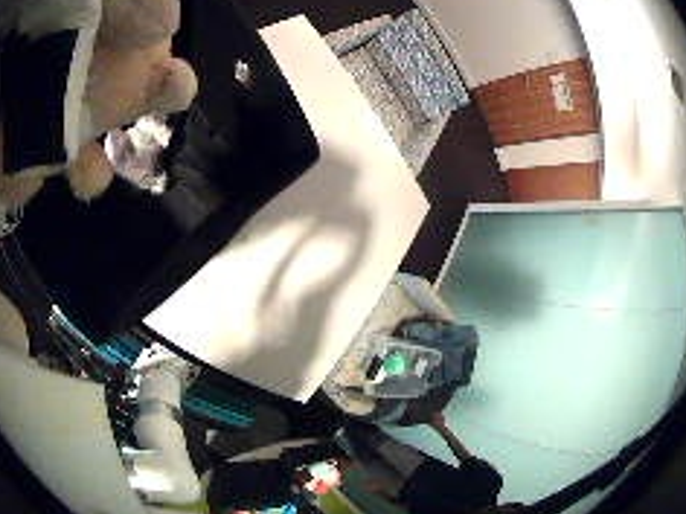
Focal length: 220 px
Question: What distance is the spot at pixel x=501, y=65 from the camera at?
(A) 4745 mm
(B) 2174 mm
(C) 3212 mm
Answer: (B) 2174 mm

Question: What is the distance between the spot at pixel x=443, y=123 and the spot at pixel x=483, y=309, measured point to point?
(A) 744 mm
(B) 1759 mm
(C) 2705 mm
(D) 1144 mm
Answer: (B) 1759 mm

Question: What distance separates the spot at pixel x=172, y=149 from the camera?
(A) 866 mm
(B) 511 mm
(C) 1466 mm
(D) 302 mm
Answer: (D) 302 mm

